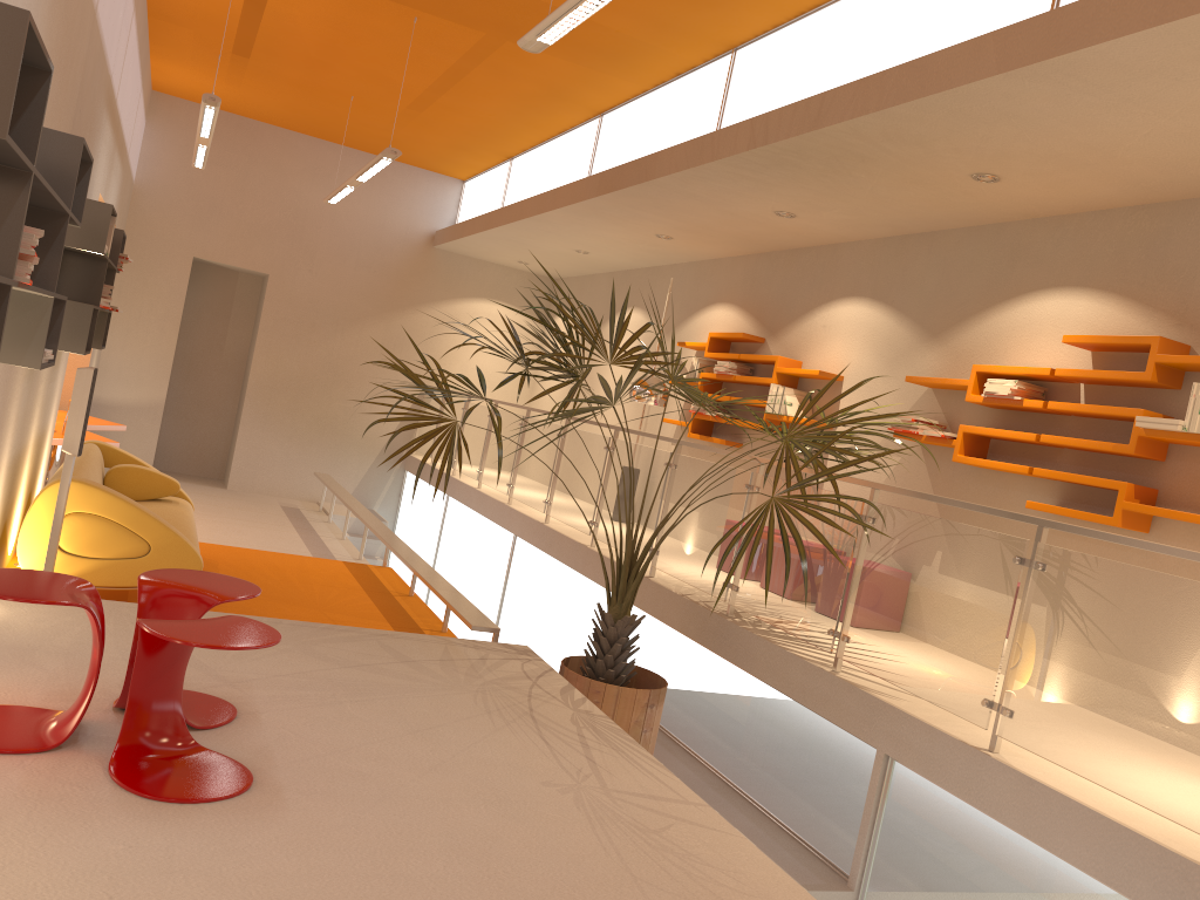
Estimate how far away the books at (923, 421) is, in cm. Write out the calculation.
Endpoints: (901, 418), (946, 423)
True size ~ 28.3 cm
Size in pixels = sqrt((946 - 901)**2 + (423 - 418)**2) = 45 px
Focal length ~ 1040 px
Depth = focal length * true size / size in pixels = 1040 * 28.3 / 45 = 654.0 cm
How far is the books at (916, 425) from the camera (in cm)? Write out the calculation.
Endpoints: (892, 426), (946, 429)
True size ~ 33.7 cm
Size in pixels = sqrt((946 - 892)**2 + (429 - 426)**2) = 54 px
Depth = focal length * true size / size in pixels = 1040 * 33.7 / 54 = 649.0 cm
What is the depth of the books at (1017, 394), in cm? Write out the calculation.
Endpoints: (984, 391), (1044, 394)
True size ~ 33.9 cm
Size in pixels = sqrt((1044 - 984)**2 + (394 - 391)**2) = 60 px
Depth = focal length * true size / size in pixels = 1040 * 33.9 / 60 = 587.6 cm
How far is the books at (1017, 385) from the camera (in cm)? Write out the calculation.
Endpoints: (984, 386), (1043, 388)
True size ~ 33.1 cm
Size in pixels = sqrt((1043 - 984)**2 + (388 - 386)**2) = 59 px
Depth = focal length * true size / size in pixels = 1040 * 33.1 / 59 = 583.5 cm
